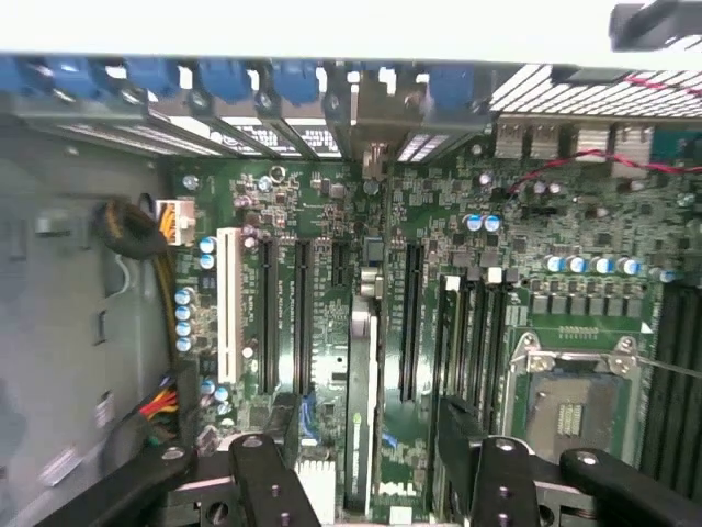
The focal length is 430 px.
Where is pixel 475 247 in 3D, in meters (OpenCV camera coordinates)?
(0.070, -0.012, 0.240)

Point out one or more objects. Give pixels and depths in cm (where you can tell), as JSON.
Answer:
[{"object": "motherboard", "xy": [572, 287], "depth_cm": 23.9}, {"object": "gpu", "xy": [364, 373]}]

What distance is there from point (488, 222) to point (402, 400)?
112mm

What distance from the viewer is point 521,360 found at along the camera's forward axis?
9.70 inches

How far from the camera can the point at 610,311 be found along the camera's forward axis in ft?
0.777

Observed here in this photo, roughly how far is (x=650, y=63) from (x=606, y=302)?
18.3 cm

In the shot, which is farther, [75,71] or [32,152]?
[32,152]

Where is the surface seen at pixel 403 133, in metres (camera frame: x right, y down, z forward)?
(0.017, -0.044, 0.141)

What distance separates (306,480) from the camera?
25.7cm

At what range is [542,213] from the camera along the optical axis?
228 millimetres

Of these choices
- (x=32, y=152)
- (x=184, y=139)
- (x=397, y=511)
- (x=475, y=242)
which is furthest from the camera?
(x=397, y=511)

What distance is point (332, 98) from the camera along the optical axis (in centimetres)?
12.6

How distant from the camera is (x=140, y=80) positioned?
117mm

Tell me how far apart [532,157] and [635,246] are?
8.1 cm

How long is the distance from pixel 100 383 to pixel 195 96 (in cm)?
14.1

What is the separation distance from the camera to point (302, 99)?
12.0cm

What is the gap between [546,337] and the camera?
0.244 meters

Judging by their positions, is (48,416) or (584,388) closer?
(48,416)
